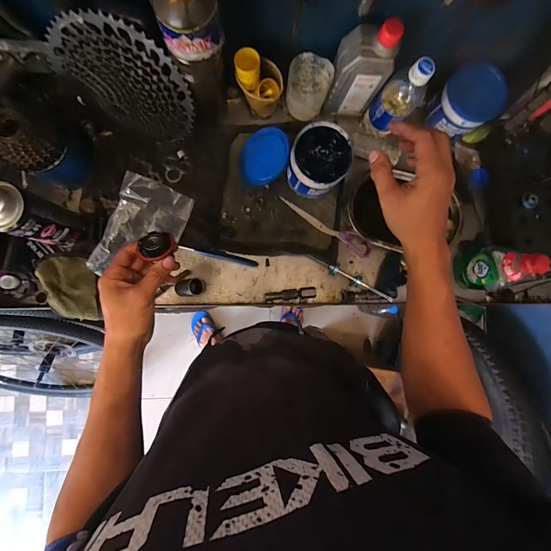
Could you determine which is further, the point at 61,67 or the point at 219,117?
the point at 219,117

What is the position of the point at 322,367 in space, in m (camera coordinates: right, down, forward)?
(0.071, 0.139, 0.444)

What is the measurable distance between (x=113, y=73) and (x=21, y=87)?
195 mm

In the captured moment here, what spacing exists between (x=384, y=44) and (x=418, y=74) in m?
0.065

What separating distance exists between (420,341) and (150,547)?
1.080ft

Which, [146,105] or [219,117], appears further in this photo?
[219,117]

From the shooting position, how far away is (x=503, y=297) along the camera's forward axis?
586 millimetres

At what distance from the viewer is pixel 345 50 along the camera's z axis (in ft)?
1.487

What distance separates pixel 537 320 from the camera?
920mm

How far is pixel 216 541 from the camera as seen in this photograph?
0.171 meters

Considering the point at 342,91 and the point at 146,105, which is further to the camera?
the point at 342,91

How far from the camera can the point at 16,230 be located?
0.400 metres

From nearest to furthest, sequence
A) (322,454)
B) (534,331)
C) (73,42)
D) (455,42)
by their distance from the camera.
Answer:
(322,454) < (73,42) < (455,42) < (534,331)

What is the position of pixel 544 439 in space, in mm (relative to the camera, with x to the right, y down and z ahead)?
(814, 495, 890)

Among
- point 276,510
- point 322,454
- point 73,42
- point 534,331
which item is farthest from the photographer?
point 534,331

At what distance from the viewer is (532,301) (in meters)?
0.589

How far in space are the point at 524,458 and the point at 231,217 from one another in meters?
0.971

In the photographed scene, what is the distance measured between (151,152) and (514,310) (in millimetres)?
1183

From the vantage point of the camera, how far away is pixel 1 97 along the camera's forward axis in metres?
0.458

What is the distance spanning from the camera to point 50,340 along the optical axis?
1.108 metres

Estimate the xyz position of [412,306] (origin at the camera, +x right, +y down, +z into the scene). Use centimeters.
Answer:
(17.5, 3.9, 37.5)

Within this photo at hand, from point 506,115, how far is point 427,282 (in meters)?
0.427

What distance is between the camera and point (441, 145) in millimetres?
332
